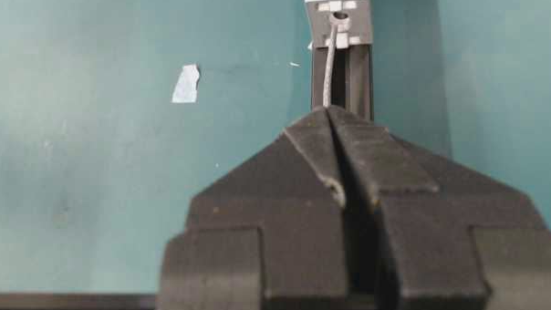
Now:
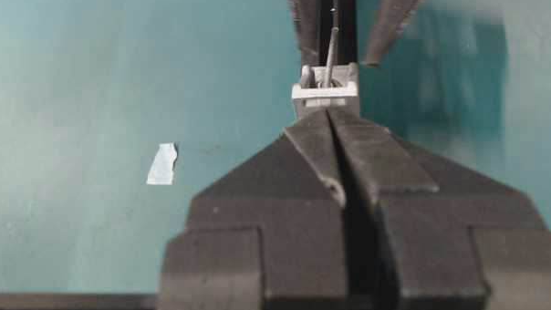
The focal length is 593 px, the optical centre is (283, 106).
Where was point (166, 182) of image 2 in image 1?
[190, 100]
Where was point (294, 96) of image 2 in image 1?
out of view
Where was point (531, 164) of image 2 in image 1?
[539, 72]
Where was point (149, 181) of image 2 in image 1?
[174, 100]
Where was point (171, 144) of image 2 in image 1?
[193, 65]
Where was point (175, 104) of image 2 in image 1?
[196, 28]
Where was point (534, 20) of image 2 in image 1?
out of view
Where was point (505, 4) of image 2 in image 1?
out of view
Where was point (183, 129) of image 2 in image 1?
[204, 51]
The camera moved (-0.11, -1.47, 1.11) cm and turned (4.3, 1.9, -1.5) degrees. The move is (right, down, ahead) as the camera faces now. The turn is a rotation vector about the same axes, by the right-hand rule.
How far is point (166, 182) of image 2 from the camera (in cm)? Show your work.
Same point in image 1: (190, 100)
Lens distortion: small
With the camera's turn undone = (190, 100) rotated by (-4.3, -1.9, 1.5) degrees = (169, 142)
Parallax in y = 142 - 182 = -40 px
Pixels from centre = 142 - 106 = 36 px
Depth = (focal length * move down - pixels from centre * move ahead) / parallax = (593 * (-1.47) - 36 * 1.11) / (-40) = (-871.71 - 39.96) / (-40) = -911.67 / (-40) = 22.8 cm
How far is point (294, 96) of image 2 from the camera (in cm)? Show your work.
Same point in image 1: out of view, so can't triangulate
Depth ≈ 18.0 cm
